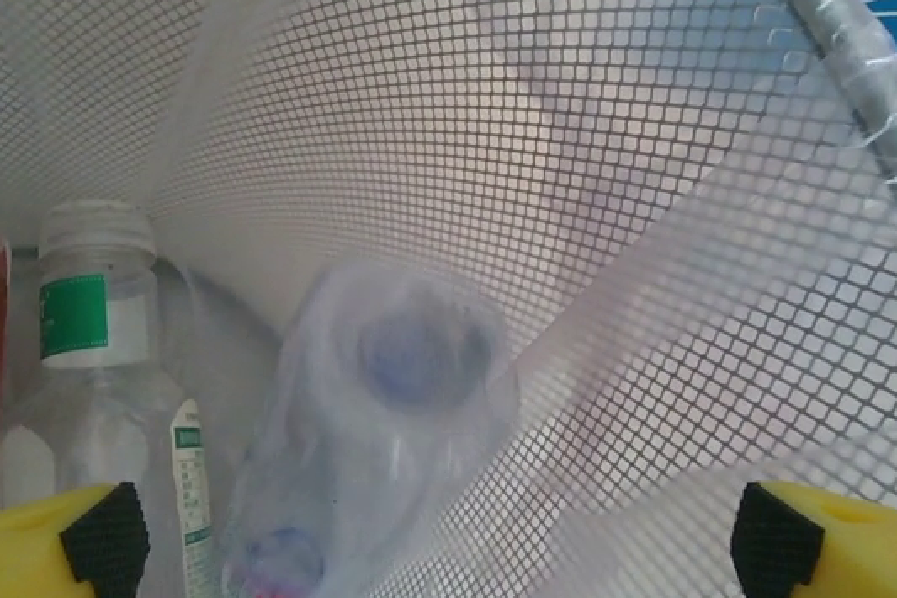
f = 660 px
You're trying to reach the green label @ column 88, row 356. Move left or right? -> Left.
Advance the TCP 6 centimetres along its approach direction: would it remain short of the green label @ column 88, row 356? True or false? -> True.
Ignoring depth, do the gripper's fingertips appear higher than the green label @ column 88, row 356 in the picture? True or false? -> False.
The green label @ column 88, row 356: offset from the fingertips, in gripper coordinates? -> 12.2 centimetres left; 5.7 centimetres down; 12.7 centimetres forward.
